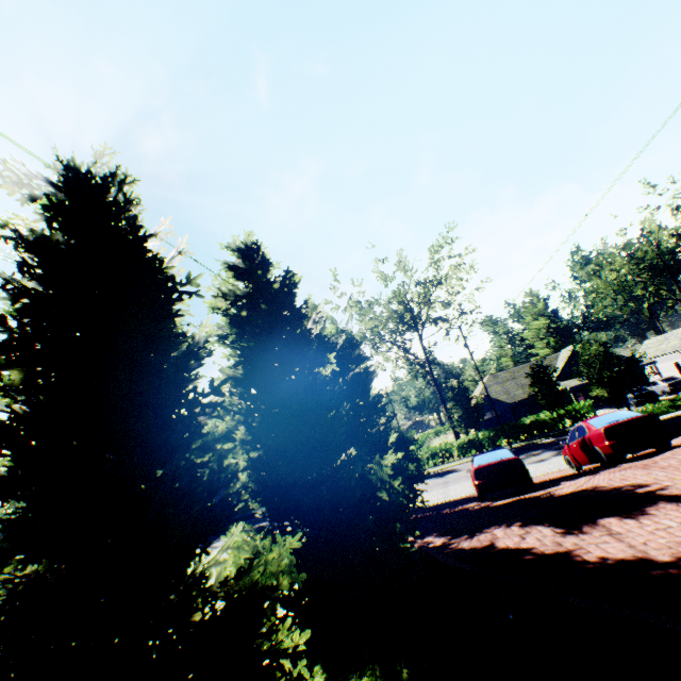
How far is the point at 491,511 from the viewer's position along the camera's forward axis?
10.1 meters

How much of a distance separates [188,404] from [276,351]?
18.0 ft

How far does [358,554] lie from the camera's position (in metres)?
7.59

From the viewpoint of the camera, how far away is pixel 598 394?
826 inches

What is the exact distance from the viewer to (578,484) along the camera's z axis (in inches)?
383

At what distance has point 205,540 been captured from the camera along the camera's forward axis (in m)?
4.37

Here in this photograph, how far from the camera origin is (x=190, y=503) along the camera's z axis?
440 centimetres

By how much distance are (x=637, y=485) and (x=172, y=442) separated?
9.80 metres

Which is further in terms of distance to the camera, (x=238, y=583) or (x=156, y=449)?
(x=238, y=583)

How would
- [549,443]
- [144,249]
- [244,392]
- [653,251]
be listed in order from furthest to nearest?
1. [653,251]
2. [549,443]
3. [244,392]
4. [144,249]

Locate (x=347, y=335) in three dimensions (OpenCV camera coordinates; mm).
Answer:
(441, -305, 21688)

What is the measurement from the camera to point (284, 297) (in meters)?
10.9

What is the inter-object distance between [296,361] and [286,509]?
161 inches

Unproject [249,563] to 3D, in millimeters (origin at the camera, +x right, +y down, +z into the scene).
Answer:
(-1170, 2867, 4379)

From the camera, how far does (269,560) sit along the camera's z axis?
4512 millimetres

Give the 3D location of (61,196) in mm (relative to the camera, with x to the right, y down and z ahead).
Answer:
(-4086, -2109, 4980)

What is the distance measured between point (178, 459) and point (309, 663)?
4.87 m

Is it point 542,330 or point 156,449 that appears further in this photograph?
point 542,330

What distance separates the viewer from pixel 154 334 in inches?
173

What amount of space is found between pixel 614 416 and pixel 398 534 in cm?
845

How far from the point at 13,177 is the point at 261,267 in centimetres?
675

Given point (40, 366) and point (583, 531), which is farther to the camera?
point (583, 531)

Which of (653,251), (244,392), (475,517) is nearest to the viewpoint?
(244,392)
